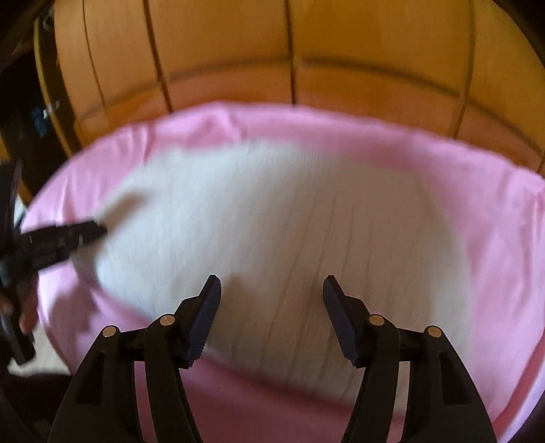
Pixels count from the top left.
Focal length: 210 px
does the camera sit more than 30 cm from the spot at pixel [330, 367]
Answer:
nope
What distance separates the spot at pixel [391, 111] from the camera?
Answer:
~35.2 cm
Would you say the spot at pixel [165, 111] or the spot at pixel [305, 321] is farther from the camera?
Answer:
the spot at pixel [165, 111]
